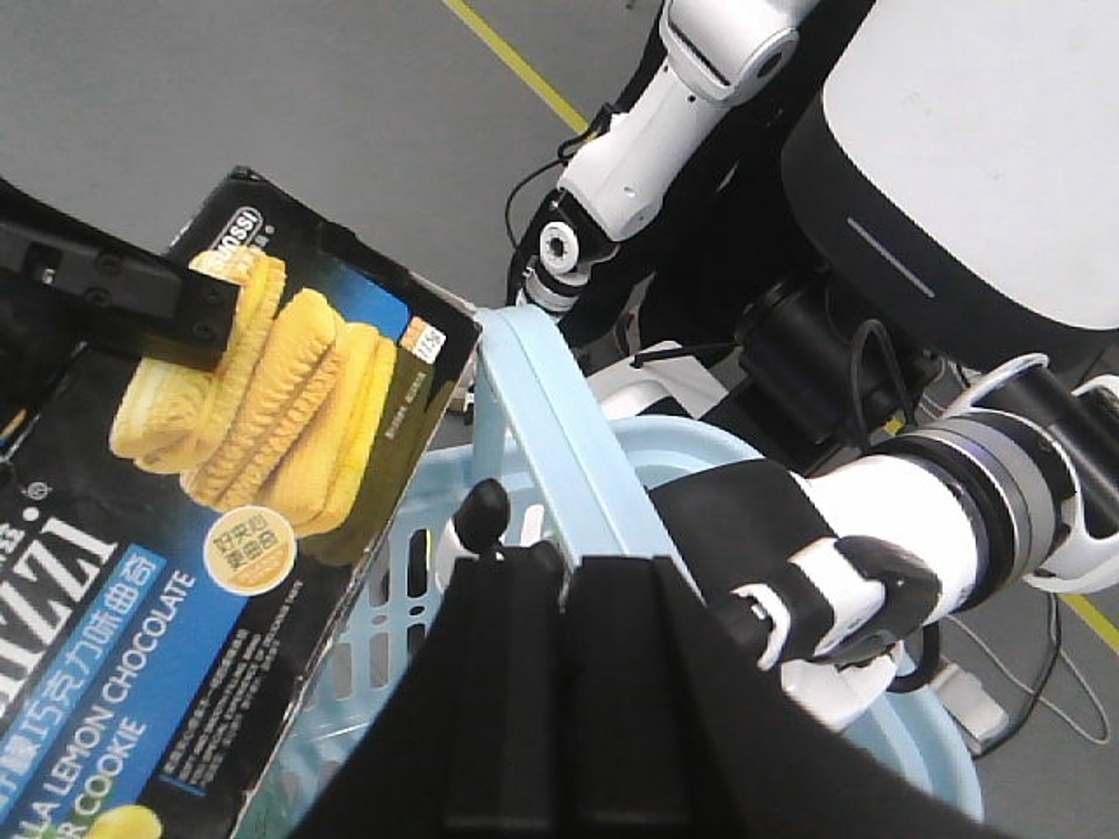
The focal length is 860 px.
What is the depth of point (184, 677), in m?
0.254
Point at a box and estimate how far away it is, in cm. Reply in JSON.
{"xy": [168, 621], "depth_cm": 25.8}
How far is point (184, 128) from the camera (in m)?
1.572
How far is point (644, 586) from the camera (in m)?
0.104
